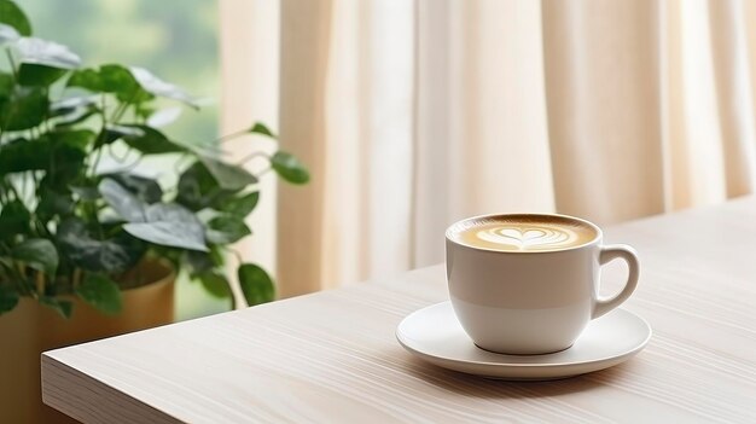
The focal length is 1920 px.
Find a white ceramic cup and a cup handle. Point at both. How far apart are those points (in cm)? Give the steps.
White ceramic cup: at (530, 289), depth ≈ 111.5 cm
Cup handle: at (631, 279), depth ≈ 115.0 cm
Difference in the image plane ≈ 6.3 cm
Depth difference = 115.0 - 111.5 = 3.5 cm
Distance = √(difference in the image plane² + depth difference²) = √(6.3² + 3.5²) = 7.2 cm
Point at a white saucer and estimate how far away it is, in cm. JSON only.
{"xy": [568, 362], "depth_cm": 111.4}
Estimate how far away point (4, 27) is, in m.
1.653
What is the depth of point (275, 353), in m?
1.174
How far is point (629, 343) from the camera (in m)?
1.152
